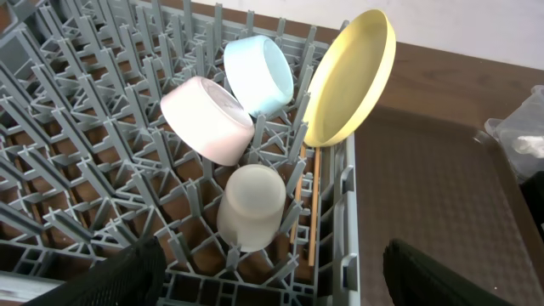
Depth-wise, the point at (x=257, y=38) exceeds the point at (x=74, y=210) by 54 mm.
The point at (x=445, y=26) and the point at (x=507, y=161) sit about 329 mm from each other.
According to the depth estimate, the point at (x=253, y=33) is 519 mm from the camera.
